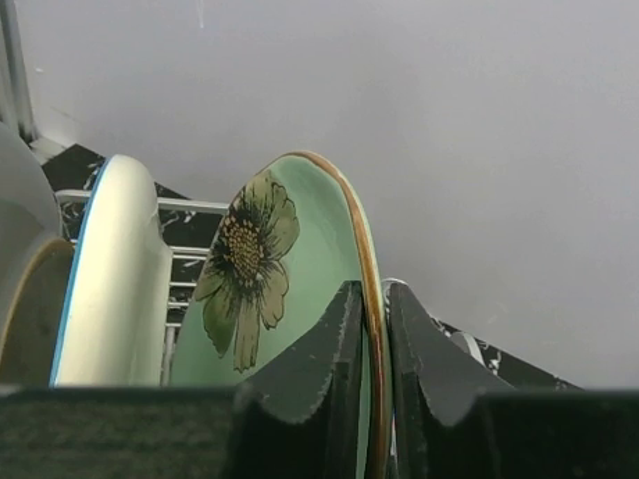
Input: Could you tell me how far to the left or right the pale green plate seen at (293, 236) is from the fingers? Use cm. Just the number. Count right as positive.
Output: -3.0
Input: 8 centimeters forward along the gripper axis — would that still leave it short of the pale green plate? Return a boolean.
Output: False
